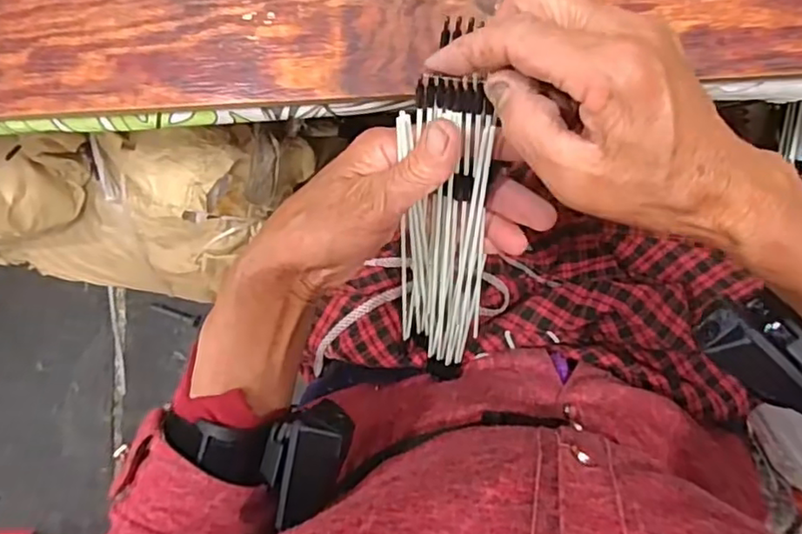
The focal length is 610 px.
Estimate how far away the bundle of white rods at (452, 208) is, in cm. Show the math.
Edge pixels: (447, 76), (445, 376)
Real size ≈ 18.2 cm
Size in pixels = √((447 - 445)² + (376 - 76)²) = 300 px
Depth = focal length · real size / size in pixels = 610 · 18.2 / 300 = 37.0 cm
